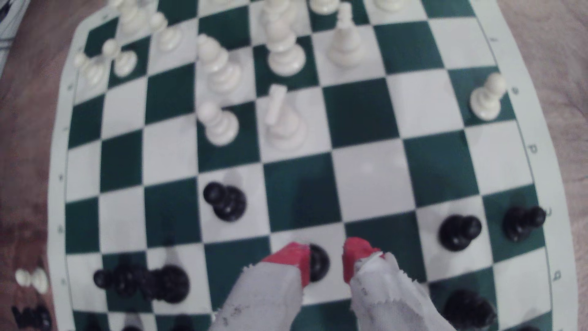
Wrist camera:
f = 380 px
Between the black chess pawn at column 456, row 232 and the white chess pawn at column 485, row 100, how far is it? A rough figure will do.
~7 cm
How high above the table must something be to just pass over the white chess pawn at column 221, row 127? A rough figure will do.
~3 cm
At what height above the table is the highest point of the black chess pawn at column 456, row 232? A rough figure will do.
~3 cm
